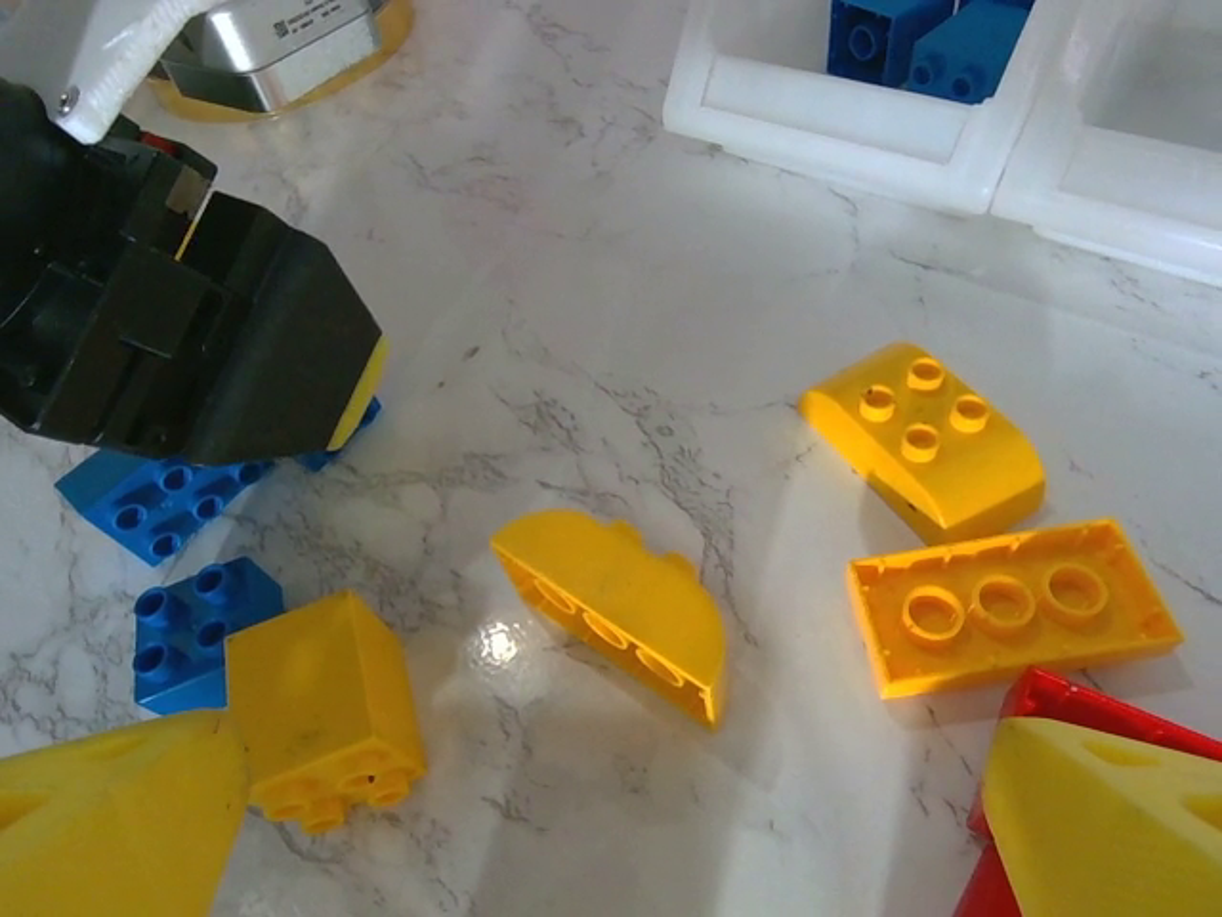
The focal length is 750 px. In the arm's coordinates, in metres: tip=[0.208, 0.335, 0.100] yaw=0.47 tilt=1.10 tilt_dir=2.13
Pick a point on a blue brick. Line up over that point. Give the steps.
Blue brick: pixel (184, 619)
Where the gripper would land: (679, 876)
Error right in the image ~ -0.124 m
Error up in the image ~ 0.058 m
Image right, in the arm's axes = (cos(yaw), sin(yaw)) = (cos(0.47), sin(0.47)) = (0.892, 0.453)
Image up, in the arm's axes = (-sin(yaw), cos(yaw)) = (-0.453, 0.892)
Move = error right * image right + error up * image up = -0.124 * (0.892, 0.453) + 0.058 * (-0.453, 0.892) = (-0.137, -0.004) m
Goal = tip + move = (0.208, 0.335) + (-0.137, -0.004) = (0.071, 0.331) m
Length of the move = sqrt((-0.137)**2 + (-0.004)**2) = 0.137 m
Lined up already (within 0.02 m)? 0.137 >= 0.02, so no
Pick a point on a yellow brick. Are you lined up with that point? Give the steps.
Yellow brick: pixel (948, 463)
Where the gripper would land: (679, 876)
Error right in the image ~ 0.073 m
Error up in the image ~ 0.087 m
Image right, in the arm's axes = (cos(yaw), sin(yaw)) = (cos(0.47), sin(0.47)) = (0.892, 0.453)
Image up, in the arm's axes = (-sin(yaw), cos(yaw)) = (-0.453, 0.892)
Move = error right * image right + error up * image up = 0.073 * (0.892, 0.453) + 0.087 * (-0.453, 0.892) = (0.026, 0.111) m
Goal = tip + move = (0.208, 0.335) + (0.026, 0.111) = (0.234, 0.446) m
Length of the move = sqrt(0.026**2 + 0.111**2) = 0.114 m
Lined up (within 0.02 m)? 0.114 >= 0.02, so no
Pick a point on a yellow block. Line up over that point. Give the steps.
Yellow block: pixel (634, 602)
Where the gripper would land: (679, 876)
Error right in the image ~ -0.005 m
Error up in the image ~ 0.048 m
Image right, in the arm's axes = (cos(yaw), sin(yaw)) = (cos(0.47), sin(0.47)) = (0.892, 0.453)
Image up, in the arm's axes = (-sin(yaw), cos(yaw)) = (-0.453, 0.892)
Move = error right * image right + error up * image up = -0.005 * (0.892, 0.453) + 0.048 * (-0.453, 0.892) = (-0.026, 0.041) m
Goal = tip + move = (0.208, 0.335) + (-0.026, 0.041) = (0.182, 0.376) m
Length of the move = sqrt((-0.026)**2 + 0.041**2) = 0.049 m
Lined up already (within 0.02 m)? 0.049 >= 0.02, so no
